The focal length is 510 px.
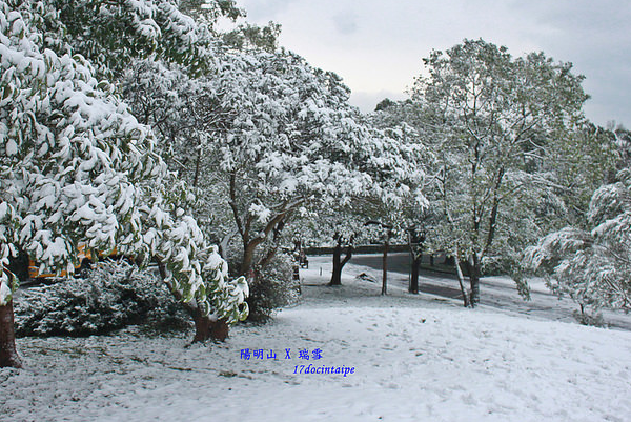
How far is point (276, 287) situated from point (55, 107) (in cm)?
748

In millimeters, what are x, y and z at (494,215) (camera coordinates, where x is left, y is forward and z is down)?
(-5947, 17280, 133)

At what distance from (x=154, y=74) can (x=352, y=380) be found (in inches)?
212

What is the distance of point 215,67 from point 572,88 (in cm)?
1319

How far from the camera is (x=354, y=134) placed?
7495 millimetres

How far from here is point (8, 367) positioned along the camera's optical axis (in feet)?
23.8

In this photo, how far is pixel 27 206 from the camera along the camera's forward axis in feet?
13.4

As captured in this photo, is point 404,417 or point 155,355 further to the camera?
point 155,355

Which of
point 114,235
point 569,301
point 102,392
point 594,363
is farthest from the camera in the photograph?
point 569,301

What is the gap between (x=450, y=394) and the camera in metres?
6.36

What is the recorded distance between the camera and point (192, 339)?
9.14 m

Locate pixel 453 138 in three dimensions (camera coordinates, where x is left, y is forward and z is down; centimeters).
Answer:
(-465, 1742, -245)

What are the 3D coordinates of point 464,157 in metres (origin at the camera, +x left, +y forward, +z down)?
(-5.09, 17.74, -1.84)

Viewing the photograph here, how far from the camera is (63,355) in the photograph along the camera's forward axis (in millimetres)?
8164

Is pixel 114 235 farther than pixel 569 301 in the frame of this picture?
No

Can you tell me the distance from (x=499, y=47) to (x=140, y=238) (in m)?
15.8

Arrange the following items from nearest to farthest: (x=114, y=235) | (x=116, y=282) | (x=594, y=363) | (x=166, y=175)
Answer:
(x=114, y=235)
(x=166, y=175)
(x=594, y=363)
(x=116, y=282)

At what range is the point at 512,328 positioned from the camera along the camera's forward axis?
9955 mm

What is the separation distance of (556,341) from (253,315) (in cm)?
578

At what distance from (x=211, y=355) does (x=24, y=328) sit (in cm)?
425

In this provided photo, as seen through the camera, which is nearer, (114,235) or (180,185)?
(114,235)

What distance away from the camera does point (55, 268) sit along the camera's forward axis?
14.2 feet

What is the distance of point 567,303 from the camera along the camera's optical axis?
24.4 m
